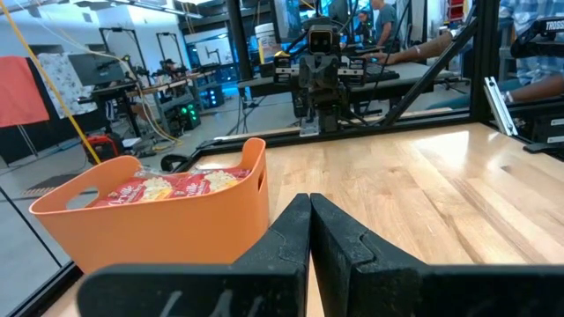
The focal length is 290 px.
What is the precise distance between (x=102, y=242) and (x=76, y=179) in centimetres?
14.6

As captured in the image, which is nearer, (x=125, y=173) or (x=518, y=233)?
(x=518, y=233)

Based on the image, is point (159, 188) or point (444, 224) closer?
point (444, 224)

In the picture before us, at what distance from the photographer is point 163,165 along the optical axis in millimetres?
742

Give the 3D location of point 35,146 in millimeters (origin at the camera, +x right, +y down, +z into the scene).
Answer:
(-4009, -243, 4557)

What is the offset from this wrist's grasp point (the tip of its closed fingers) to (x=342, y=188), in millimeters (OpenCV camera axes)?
(92, 29, 391)

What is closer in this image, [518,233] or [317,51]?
[518,233]

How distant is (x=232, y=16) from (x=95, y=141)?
12.168 feet

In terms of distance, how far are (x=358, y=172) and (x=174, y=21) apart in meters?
5.700

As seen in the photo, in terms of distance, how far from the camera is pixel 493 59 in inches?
24.95

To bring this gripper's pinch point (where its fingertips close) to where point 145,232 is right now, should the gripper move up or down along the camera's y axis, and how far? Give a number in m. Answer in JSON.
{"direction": "down", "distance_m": 0.059}

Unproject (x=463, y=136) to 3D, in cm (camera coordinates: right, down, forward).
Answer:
(39.6, -5.5, 62.8)

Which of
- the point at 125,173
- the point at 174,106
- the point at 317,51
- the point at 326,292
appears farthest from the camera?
the point at 174,106

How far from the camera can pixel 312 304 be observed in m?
0.291

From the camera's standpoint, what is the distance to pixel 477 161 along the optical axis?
1.674 feet

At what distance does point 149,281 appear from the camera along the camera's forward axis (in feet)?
0.115

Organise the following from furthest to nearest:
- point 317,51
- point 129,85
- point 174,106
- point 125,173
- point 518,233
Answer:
point 174,106 → point 129,85 → point 317,51 → point 125,173 → point 518,233

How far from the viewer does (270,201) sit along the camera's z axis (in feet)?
1.654

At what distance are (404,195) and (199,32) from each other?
18.367ft

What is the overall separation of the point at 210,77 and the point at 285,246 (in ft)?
18.715

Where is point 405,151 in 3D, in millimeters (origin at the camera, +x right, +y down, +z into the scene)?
(257, -21, 602)

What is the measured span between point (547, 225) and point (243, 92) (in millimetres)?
1045

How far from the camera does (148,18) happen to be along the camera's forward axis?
4.902 meters

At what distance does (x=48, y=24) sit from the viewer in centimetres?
414.9

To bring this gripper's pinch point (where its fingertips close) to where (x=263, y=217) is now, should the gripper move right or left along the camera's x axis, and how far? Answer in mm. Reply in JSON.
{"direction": "left", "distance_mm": 38}

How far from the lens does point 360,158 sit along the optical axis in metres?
0.613

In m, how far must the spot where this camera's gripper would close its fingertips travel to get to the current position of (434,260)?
0.275
